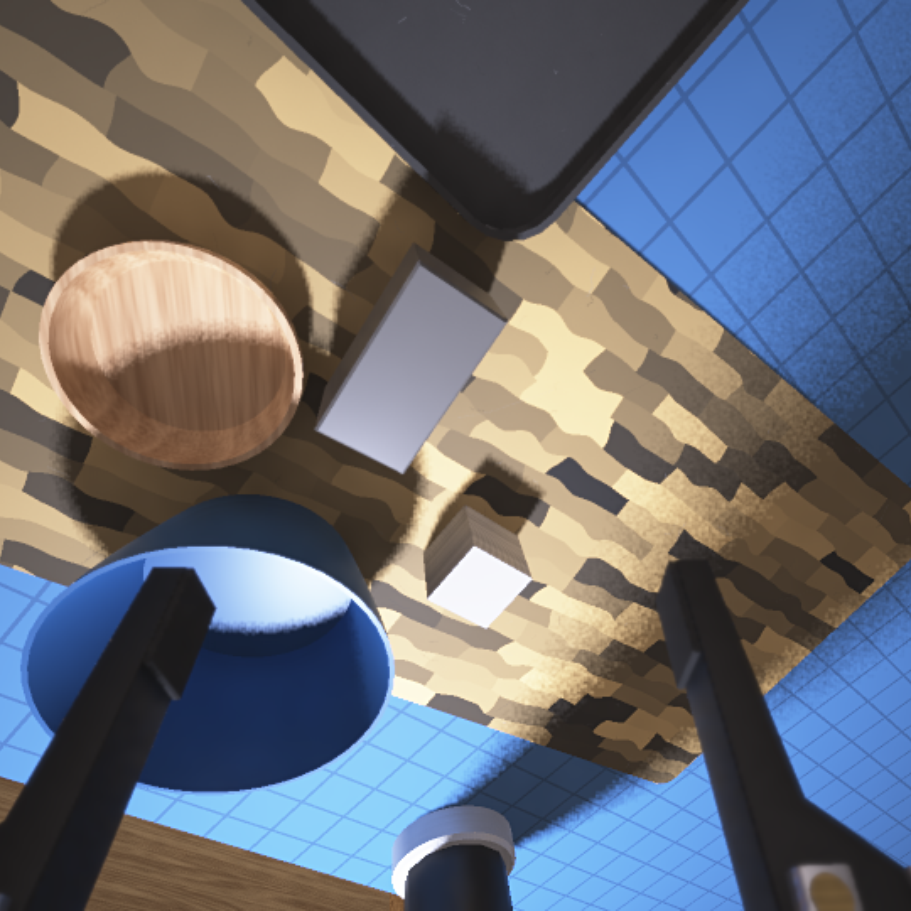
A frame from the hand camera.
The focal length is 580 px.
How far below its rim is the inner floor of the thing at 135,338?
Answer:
0.7 inches
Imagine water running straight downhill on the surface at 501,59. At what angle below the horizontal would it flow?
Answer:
0°
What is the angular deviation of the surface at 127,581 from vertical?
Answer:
18°
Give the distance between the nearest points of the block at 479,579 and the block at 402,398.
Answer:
2.2 inches
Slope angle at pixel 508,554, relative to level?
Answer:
89°
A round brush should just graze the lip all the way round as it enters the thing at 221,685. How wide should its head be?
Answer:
5.3 inches
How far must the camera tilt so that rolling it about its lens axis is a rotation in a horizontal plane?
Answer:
28°
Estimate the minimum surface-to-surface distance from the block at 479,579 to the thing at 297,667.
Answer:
0.9 inches
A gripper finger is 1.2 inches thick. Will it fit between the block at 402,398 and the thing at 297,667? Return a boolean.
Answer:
true
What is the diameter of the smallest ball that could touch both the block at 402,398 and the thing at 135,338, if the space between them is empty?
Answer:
0.3 inches
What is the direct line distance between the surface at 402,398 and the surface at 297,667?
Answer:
7.0 inches
